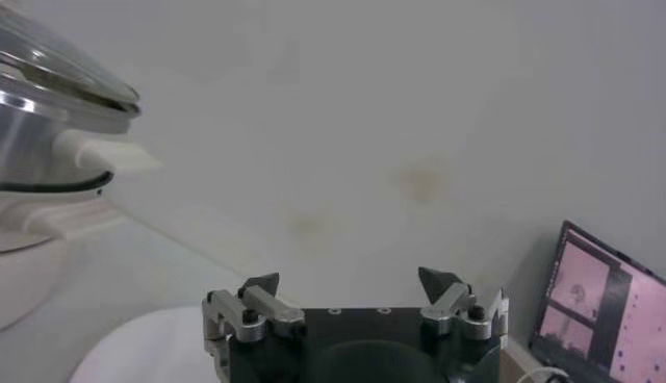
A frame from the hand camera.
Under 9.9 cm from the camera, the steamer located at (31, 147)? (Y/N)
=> N
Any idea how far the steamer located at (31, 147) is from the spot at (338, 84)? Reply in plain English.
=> As the crow flies, the steamer located at (31, 147) to the spot at (338, 84) is 47.7 cm.
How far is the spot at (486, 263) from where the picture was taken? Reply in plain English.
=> The depth of the spot at (486, 263) is 68.9 cm.
